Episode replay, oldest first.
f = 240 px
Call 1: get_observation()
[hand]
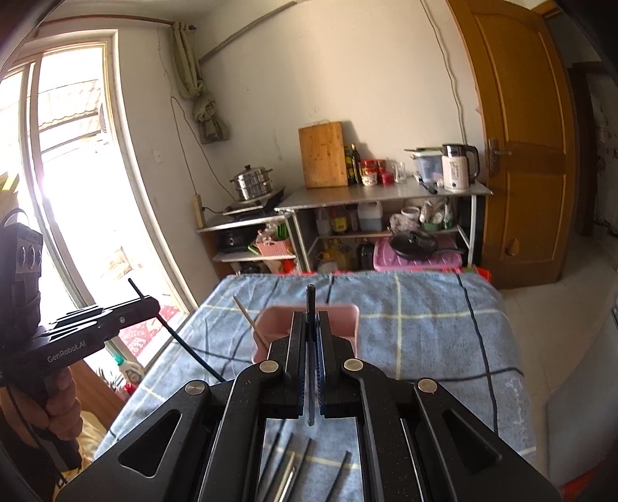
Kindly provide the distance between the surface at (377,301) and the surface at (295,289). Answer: approximately 22.4 cm
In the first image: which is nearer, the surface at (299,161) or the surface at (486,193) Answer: the surface at (486,193)
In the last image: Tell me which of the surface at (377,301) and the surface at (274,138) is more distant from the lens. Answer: the surface at (274,138)
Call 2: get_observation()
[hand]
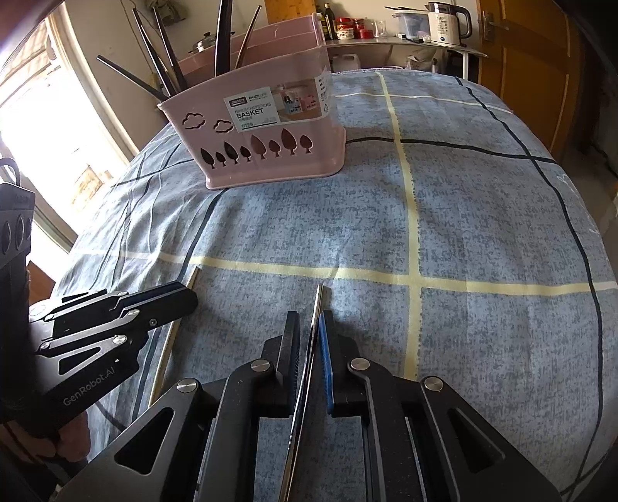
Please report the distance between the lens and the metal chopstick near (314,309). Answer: approximately 13.1 cm
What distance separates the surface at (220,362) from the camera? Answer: approximately 12.6 cm
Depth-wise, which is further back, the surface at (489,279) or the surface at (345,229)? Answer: the surface at (345,229)
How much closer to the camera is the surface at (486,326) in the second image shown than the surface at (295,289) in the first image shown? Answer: 53.4 cm
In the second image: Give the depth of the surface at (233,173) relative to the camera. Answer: approximately 21.3 cm
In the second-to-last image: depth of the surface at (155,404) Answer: approximately 35.6 cm
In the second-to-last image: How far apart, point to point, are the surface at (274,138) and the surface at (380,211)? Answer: approximately 92.2 cm
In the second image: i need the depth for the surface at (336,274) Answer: approximately 14.0 cm
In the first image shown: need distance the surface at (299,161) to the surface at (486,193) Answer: approximately 123.8 cm
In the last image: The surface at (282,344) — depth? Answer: approximately 9.1 cm
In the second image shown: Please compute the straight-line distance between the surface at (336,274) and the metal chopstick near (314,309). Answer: approximately 2.5 cm
